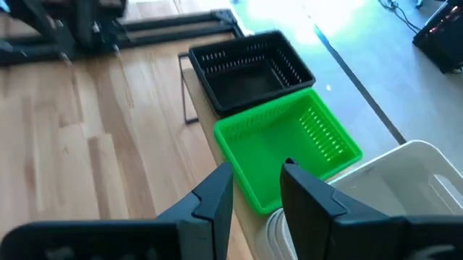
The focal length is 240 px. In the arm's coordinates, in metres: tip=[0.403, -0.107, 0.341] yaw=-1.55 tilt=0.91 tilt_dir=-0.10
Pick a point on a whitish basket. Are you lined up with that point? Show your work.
Whitish basket: pixel (391, 188)
Spot straight below the gripper: (209, 243)
Gap right in the image ≈ 0.207 m
Gap up in the image ≈ 0.046 m
Image right, in the arm's axes = (cos(yaw), sin(yaw)) = (cos(-1.55), sin(-1.55)) = (0.021, -1.000)
Image up, in the arm's axes = (-sin(yaw), cos(yaw)) = (1.000, 0.021)
Move = gap right × image right + gap up × image up = 0.207 × (0.021, -1.000) + 0.046 × (1.000, 0.021) = (0.050, -0.206) m
Target = tip + move = (0.403, -0.107) + (0.050, -0.206) = (0.453, -0.313) m
Length of the move = √(0.050² + (-0.206)²) = 0.212 m
Lined up (within 0.02 m)? 0.212 ≥ 0.02, so no
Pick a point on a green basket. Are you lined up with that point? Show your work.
Green basket: pixel (285, 147)
Spot straight below the gripper: (209, 243)
Gap right in the image ≈ 0.094 m
Gap up in the image ≈ 0.116 m
Image right, in the arm's axes = (cos(yaw), sin(yaw)) = (cos(-1.55), sin(-1.55)) = (0.021, -1.000)
Image up, in the arm's axes = (-sin(yaw), cos(yaw)) = (1.000, 0.021)
Move = gap right × image right + gap up × image up = 0.094 × (0.021, -1.000) + 0.116 × (1.000, 0.021) = (0.118, -0.092) m
Target = tip + move = (0.403, -0.107) + (0.118, -0.092) = (0.521, -0.199) m
Length of the move = √(0.118² + (-0.092)²) = 0.150 m
Lined up (within 0.02 m)? 0.150 ≥ 0.02, so no
